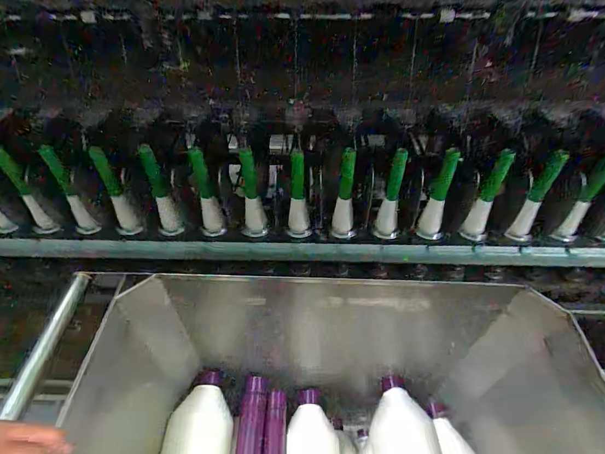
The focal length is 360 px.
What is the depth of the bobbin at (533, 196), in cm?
50.1
